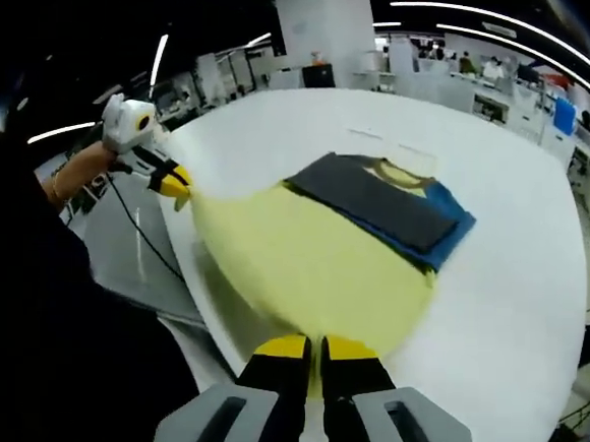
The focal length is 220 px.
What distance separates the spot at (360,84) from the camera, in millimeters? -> 2491 mm
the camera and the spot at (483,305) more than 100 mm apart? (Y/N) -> Y
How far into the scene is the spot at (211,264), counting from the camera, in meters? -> 0.330 m
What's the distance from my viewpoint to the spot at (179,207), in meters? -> 0.309 m
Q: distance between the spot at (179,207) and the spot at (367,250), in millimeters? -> 288 mm
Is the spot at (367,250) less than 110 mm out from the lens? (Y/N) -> N
